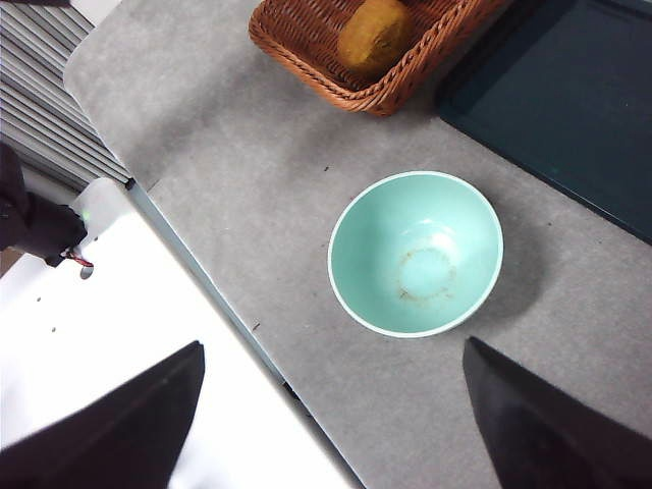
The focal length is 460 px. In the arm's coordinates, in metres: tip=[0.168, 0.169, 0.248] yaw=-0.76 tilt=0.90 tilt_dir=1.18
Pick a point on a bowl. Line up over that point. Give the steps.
Bowl: pixel (415, 249)
Spot straight below the gripper: (469, 422)
Offset right in the image ≈ -0.026 m
Offset up in the image ≈ 0.131 m
Image right, in the arm's axes = (cos(yaw), sin(yaw)) = (cos(-0.76), sin(-0.76)) = (0.725, -0.689)
Image up, in the arm's axes = (-sin(yaw), cos(yaw)) = (0.689, 0.725)
Move = offset right × image right + offset up × image up = -0.026 × (0.725, -0.689) + 0.131 × (0.689, 0.725) = (0.071, 0.113) m
New position = tip + move = (0.168, 0.169) + (0.071, 0.113) = (0.239, 0.282) m
Length of the move = √(0.071² + 0.113²) = 0.133 m
Already lined up (within 0.02 m)? 0.133 ≥ 0.02, so no
